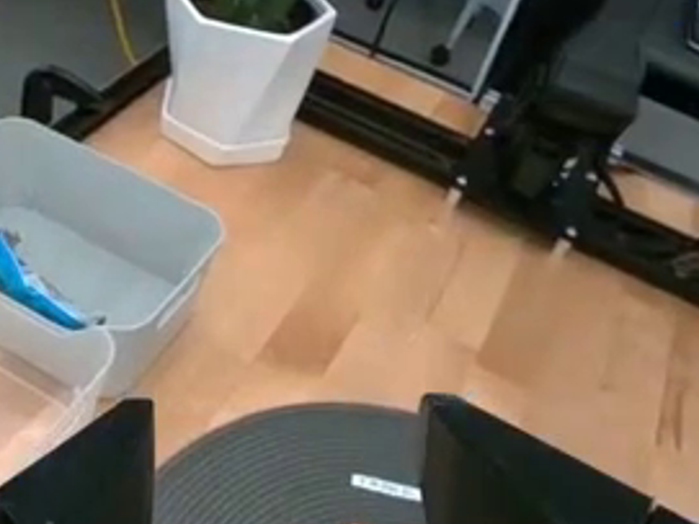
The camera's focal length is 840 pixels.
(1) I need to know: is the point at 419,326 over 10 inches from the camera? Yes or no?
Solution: yes
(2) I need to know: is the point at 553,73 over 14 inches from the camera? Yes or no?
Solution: yes
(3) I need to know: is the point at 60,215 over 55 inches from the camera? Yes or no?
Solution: no
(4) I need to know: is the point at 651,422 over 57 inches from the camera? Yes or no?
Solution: no
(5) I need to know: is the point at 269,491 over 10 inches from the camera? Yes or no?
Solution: yes
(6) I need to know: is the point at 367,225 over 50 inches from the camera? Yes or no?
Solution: no
